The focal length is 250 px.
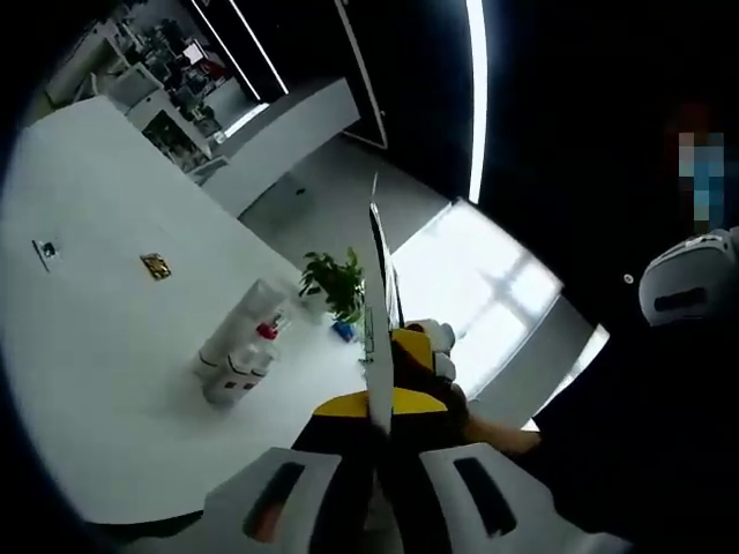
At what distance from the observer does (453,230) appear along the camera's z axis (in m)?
2.844

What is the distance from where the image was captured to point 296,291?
122.5cm

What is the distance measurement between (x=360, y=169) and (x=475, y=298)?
2480mm

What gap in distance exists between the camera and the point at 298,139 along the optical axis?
266.9cm

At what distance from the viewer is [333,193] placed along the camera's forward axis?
132.60 inches

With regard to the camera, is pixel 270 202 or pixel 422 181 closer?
pixel 422 181

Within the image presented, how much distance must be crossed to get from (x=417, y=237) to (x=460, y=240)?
0.523 metres

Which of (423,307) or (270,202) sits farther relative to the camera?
(270,202)

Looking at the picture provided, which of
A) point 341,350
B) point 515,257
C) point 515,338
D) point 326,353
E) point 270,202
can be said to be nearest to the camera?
point 326,353

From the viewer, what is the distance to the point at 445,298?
8.462 ft

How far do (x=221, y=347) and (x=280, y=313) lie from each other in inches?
4.02

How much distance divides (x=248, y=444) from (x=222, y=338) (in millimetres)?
159

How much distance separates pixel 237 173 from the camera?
245.0cm

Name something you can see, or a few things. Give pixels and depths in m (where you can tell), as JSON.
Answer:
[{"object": "skincare products", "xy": [245, 350], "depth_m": 0.264}, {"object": "green potted plant", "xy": [335, 283], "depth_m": 1.120}, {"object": "red cap", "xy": [268, 330], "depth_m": 0.324}, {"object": "white table", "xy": [105, 345]}, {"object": "small dark tag", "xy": [46, 248]}]

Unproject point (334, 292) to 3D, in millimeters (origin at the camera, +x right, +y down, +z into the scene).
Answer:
(-184, 70, 1119)

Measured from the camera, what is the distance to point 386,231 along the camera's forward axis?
300.1 centimetres

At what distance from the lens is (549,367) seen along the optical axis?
6.473 ft

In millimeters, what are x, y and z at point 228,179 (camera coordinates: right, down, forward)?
(-1774, -1188, 2414)
